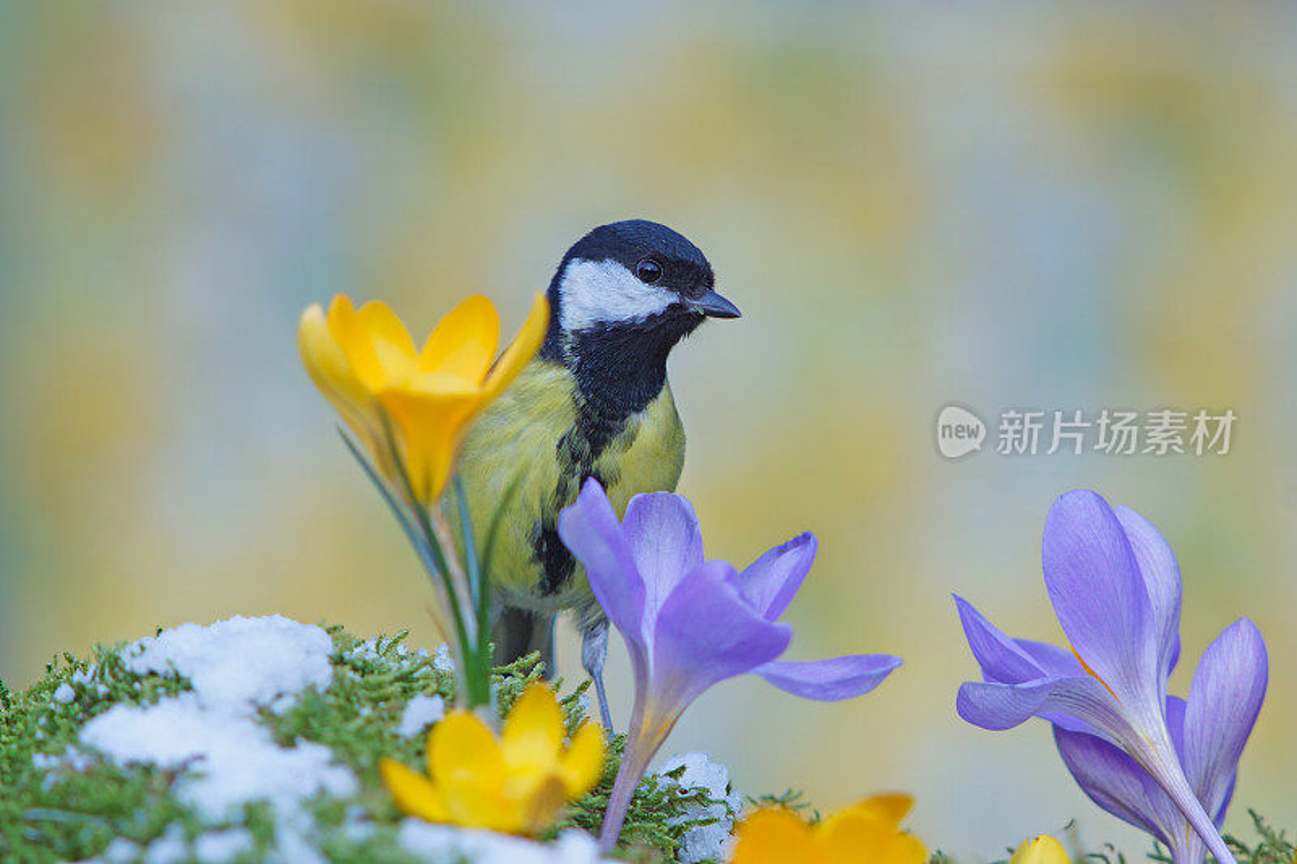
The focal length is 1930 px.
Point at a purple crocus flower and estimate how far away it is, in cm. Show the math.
Position in the image: (694, 620)
Endpoints: (571, 506), (850, 697)
Size in the image = sqrt((850 - 571)**2 + (697 - 506)**2) = 338 px
Real size ~ 6.7 cm
Distance from the camera = focal length * real size / size in the image = 1930 * 6.7 / 338 = 38.3 cm
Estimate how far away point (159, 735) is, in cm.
38.0
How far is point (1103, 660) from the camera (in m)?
0.40
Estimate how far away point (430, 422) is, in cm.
37.5
